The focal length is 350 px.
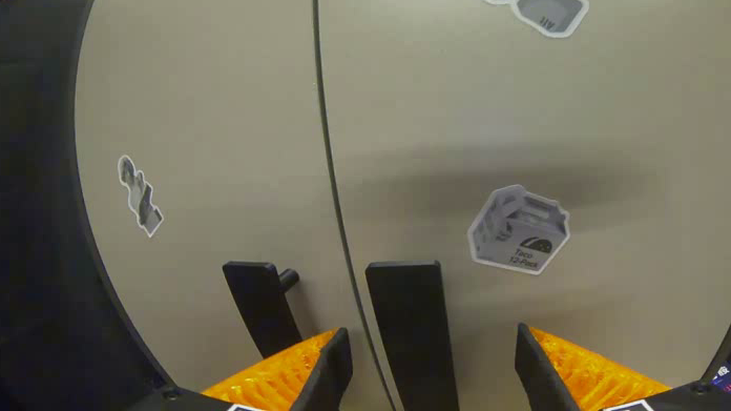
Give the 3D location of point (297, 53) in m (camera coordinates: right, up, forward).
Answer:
(-0.036, 0.083, 0.149)

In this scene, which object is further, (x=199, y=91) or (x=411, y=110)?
(x=199, y=91)

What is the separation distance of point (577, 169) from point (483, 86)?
60 mm

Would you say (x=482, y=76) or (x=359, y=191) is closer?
(x=482, y=76)

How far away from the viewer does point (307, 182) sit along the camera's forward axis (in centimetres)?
16.4

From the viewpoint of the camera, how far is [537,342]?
11.8cm

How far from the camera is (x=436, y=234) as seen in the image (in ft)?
0.503

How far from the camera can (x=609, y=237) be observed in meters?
0.130

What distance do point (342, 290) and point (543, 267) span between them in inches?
4.06

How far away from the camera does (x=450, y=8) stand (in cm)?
12.5

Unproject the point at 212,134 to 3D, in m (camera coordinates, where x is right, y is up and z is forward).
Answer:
(-0.087, 0.043, 0.172)

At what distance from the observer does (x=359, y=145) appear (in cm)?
15.2

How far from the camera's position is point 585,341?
0.147 m

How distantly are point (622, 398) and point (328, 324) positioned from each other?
15.3 cm

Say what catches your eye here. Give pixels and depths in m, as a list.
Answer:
- black vertical handle (413,347): 0.135 m

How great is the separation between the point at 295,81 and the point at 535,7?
0.393ft

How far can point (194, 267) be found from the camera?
0.202 metres
